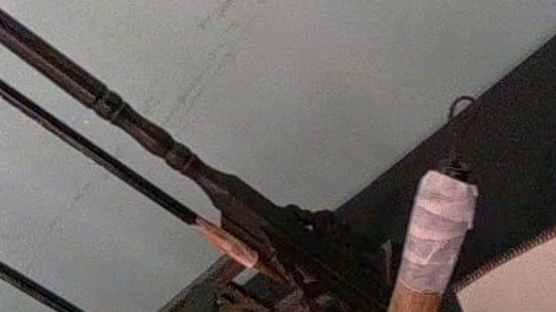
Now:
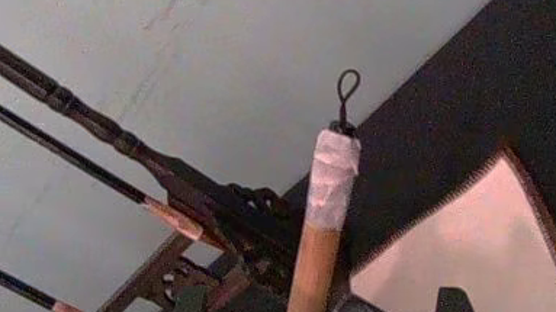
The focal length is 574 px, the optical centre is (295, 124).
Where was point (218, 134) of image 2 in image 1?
[269, 142]
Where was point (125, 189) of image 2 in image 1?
[175, 208]
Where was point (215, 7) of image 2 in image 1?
[275, 7]
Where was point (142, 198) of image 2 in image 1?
[194, 218]
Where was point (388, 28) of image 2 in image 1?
[464, 36]
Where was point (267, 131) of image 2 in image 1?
[322, 142]
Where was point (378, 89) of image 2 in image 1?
[447, 102]
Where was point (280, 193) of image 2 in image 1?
[332, 208]
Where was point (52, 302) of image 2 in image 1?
out of view
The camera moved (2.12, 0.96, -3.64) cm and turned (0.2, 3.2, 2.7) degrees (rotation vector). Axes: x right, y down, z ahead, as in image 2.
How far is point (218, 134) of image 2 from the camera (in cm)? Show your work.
Match in image 1: (269, 142)
Lens distortion: small
Corrected for the turn = (269, 142) rotated by (-0.2, -3.2, -2.7) degrees = (238, 146)
Shift in x = 238 − 218 = 20 px
Pixels from centre = 238 − 295 = -57 px
Depth = (focal length × move right − pixels from centre × move ahead) / shift = (574 × 2.12 − (-57) × (-3.64)) / 20 = (1216.88 − 207.48) / 20 = 1009.4 / 20 = 50.5 cm
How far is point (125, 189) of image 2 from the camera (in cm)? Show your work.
Match in image 1: (175, 208)
Lens distortion: small
Corrected for the turn = (175, 208) rotated by (-0.2, -3.2, -2.7) degrees = (145, 218)
Shift in y = 218 − 189 = 29 px
Pixels from centre = 218 − 124 = 94 px
Depth = (focal length × move down − pixels from centre × move ahead) / shift = (574 × 0.96 − 94 × (-3.64)) / 29 = (551.04 − (-342.16)) / 29 = 893.2 / 29 = 30.8 cm
